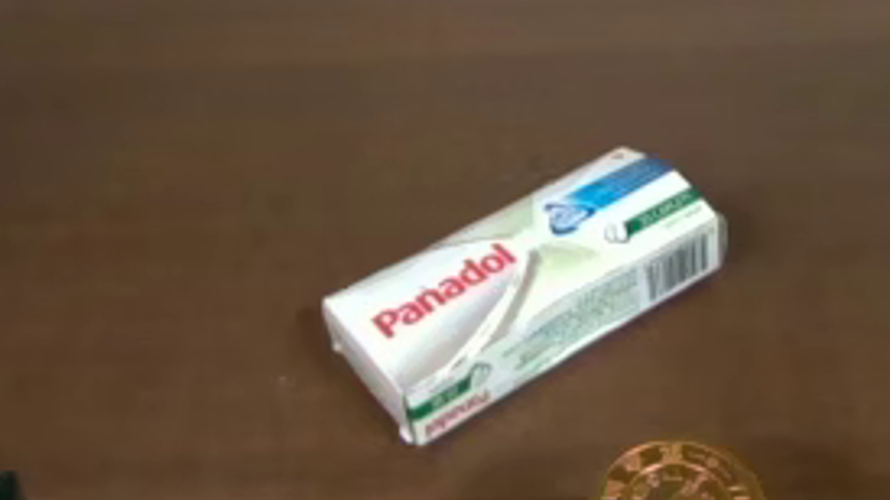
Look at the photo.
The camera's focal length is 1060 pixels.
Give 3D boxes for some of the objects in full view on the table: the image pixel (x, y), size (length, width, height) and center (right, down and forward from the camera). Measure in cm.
1. white Panadol box: [440, 336]; [12.3, 4.6, 3.3]; [2.9, 1.4, 33.8] cm

